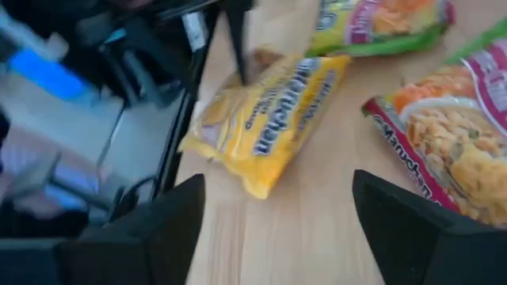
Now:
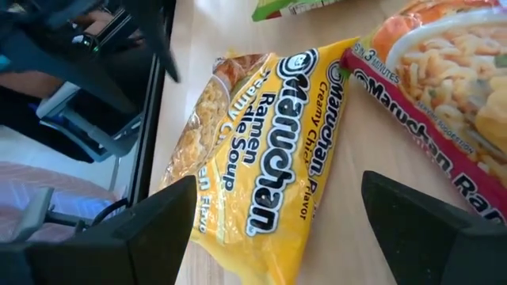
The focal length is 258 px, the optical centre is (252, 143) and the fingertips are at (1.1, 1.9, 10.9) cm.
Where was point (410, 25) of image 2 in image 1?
[422, 95]
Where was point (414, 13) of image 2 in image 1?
[425, 88]
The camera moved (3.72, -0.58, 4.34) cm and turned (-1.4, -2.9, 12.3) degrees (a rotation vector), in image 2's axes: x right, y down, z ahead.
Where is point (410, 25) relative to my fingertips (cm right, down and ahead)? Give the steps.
Same point in image 1: (422, 95)
Lens distortion: small
Without the rotation = (422, 95) rotated by (1.4, 2.9, -12.3) degrees = (427, 49)
Parallax in y = 49 - 25 = 24 px
Pixels from centre = 49 - 143 = -94 px
Depth = (focal length · move down - pixels from centre · move ahead) / parallax = (258 · (-0.58) - (-94) · 4.34) / 24 = (-149.64 - (-407.96)) / 24 = 258.32 / 24 = 10.8 cm
Right of the camera = (x - centre x) · depth / focal length = (410 - 252) · 10.8 / 258 = 6.6 cm
Down from the camera = (y - centre y) · depth / focal length = (25 - 143) · 10.8 / 258 = -4.9 cm
Offset = (right, down, depth) - fingertips = (6.6, -4.9, 10.8) - (1.1, 1.9, 10.9) = (5.5, -6.8, -0.1) cm
Between the fingers? no
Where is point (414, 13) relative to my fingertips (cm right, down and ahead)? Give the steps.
Same point in image 1: (425, 88)
Lens distortion: small
Without the rotation = (425, 88) rotated by (1.4, 2.9, -12.3) degrees = (429, 41)
Parallax in y = 41 - 13 = 28 px
Pixels from centre = 41 - 143 = -102 px
Depth = (focal length · move down - pixels from centre · move ahead) / parallax = (258 · (-0.58) - (-102) · 4.34) / 28 = (-149.64 - (-442.68)) / 28 = 293.04 / 28 = 10.5 cm
Right of the camera = (x - centre x) · depth / focal length = (414 - 252) · 10.5 / 258 = 6.6 cm
Down from the camera = (y - centre y) · depth / focal length = (13 - 143) · 10.5 / 258 = -5.3 cm
Offset = (right, down, depth) - fingertips = (6.6, -5.3, 10.5) - (1.1, 1.9, 10.9) = (5.5, -7.2, -0.4) cm
Between the fingers? no
